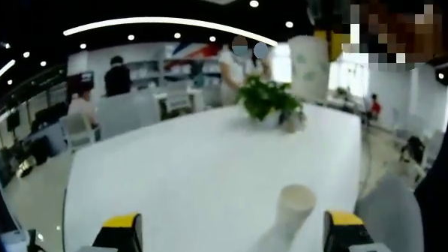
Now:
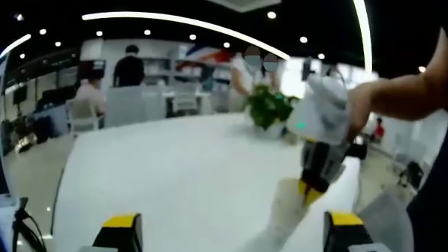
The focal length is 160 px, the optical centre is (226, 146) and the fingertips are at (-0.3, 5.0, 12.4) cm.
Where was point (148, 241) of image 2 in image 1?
[149, 242]
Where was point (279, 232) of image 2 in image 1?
[285, 227]
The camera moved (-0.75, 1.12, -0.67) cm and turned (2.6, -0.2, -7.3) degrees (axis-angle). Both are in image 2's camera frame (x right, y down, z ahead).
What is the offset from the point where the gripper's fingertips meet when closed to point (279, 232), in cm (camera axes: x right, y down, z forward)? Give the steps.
Same point in image 1: (285, 227)
Lens distortion: too large to triangulate
Depth ~ 27.7 cm
Right of the camera ~ 10.6 cm
Down from the camera ~ 17.3 cm
From the fingertips = (right, down, depth) - fingertips = (10.6, 17.3, 27.7) - (-0.3, 5.0, 12.4) = (10.9, 12.3, 15.3) cm
Would the fingertips close on that exact spot? no
